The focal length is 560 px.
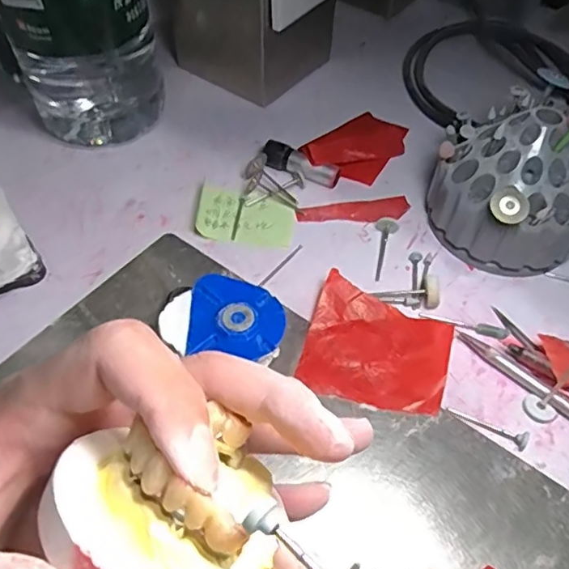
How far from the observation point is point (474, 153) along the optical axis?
0.349 meters

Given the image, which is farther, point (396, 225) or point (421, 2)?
point (421, 2)

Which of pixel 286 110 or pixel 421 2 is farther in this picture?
pixel 421 2

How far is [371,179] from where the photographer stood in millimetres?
416

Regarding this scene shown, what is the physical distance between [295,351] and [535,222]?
16.0 cm

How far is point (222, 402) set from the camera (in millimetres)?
167

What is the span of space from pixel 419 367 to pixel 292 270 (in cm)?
10.3

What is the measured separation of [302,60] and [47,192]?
0.788ft

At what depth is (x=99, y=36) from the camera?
362mm

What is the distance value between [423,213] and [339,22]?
9.71 inches

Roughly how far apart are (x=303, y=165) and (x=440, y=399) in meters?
0.195

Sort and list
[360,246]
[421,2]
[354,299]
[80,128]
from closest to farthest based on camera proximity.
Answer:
[354,299]
[360,246]
[80,128]
[421,2]

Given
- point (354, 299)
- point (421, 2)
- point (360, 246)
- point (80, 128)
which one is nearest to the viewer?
point (354, 299)

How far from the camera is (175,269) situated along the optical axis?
1.189 feet

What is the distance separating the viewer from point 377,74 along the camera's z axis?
1.742 feet

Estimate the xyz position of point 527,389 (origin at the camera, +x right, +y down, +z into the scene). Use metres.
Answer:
(0.137, 0.059, 0.314)

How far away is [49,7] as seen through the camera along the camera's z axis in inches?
13.55

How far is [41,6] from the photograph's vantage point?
34.2 cm

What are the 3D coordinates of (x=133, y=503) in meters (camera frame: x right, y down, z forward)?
(-0.036, 0.052, 0.132)

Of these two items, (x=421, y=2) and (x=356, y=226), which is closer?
(x=356, y=226)

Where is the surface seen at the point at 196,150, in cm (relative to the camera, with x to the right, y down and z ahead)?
(-6.9, -10.4, 43.3)

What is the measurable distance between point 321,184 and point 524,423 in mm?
212

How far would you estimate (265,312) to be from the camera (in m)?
0.310
